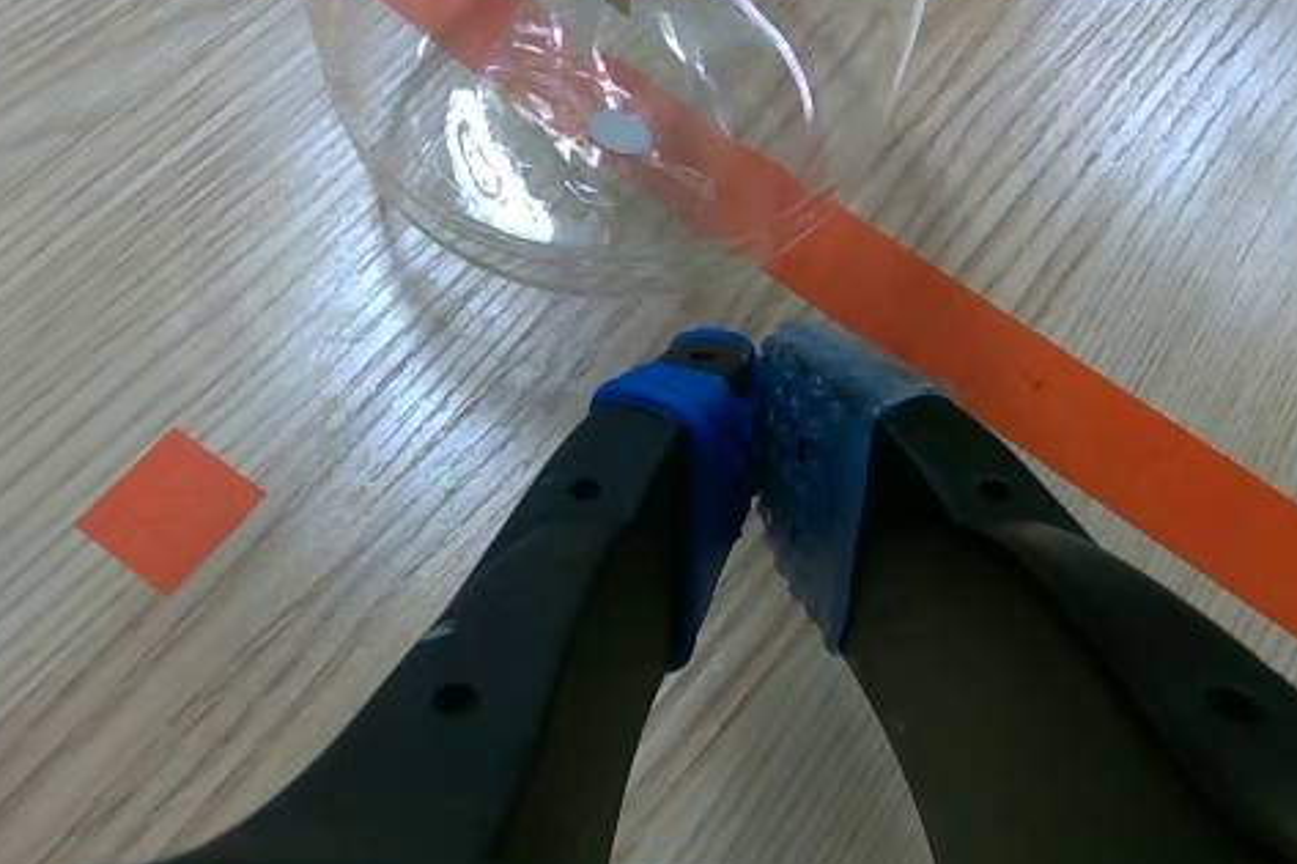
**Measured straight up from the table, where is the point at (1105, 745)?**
It's 0.084 m up.

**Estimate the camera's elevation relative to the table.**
It's 0.158 m up.

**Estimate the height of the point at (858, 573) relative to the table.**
Its height is 0.051 m.

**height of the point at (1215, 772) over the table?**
Its height is 0.093 m.

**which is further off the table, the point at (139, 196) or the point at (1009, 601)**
The point at (1009, 601) is higher.

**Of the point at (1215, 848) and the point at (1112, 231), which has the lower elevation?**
It's the point at (1112, 231).

